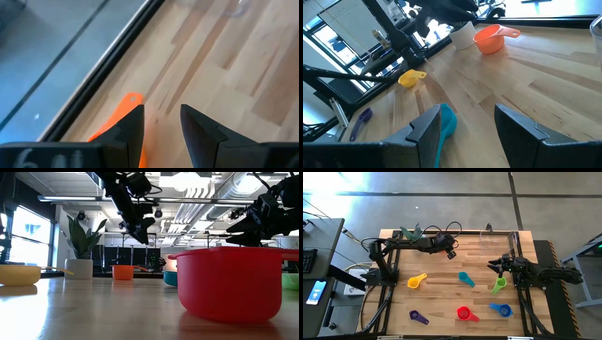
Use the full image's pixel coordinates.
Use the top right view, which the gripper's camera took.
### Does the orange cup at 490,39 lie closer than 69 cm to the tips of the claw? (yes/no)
yes

